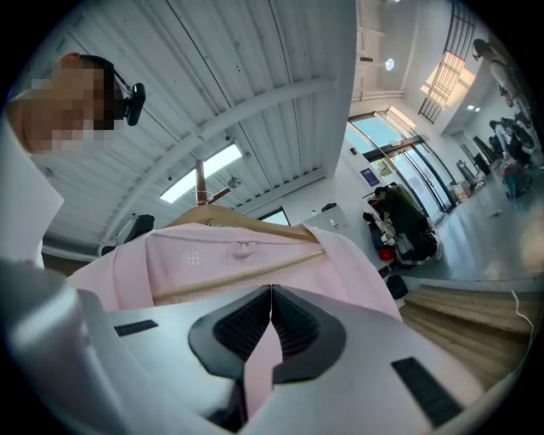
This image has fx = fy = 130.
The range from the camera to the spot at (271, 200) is 2.8m.
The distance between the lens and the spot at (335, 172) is 2.5m.
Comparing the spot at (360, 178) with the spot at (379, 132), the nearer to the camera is the spot at (360, 178).
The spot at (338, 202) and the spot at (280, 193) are 1.2m apart.
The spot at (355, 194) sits 2.4m from the camera.
